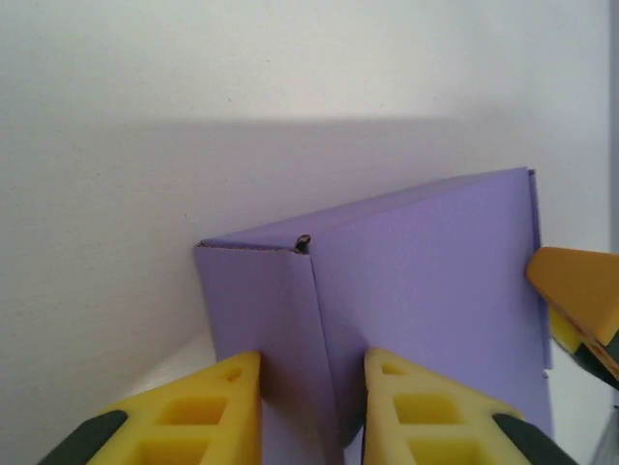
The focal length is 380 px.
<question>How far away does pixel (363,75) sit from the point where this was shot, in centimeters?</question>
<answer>15.3</answer>
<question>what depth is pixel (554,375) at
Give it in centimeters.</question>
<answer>34.2</answer>
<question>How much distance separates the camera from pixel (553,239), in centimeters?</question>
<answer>33.7</answer>
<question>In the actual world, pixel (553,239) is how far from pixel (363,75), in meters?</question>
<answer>0.280</answer>
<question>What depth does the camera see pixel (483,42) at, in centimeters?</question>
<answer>23.2</answer>
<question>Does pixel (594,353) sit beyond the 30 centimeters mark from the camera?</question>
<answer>no</answer>
